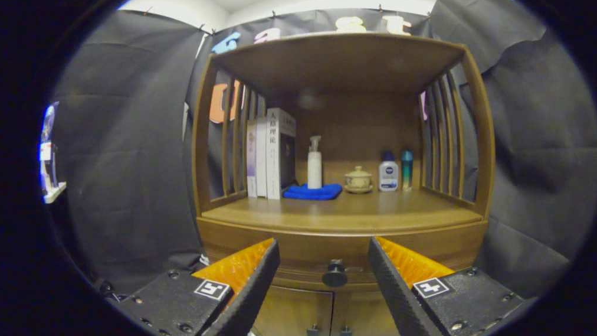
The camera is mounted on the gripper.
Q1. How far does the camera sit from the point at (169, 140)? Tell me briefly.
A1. Roughly 37.5 inches.

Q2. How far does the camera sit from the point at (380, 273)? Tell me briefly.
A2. Roughly 4.1 inches.

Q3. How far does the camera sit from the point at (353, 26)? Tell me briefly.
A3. Roughly 35.3 inches.

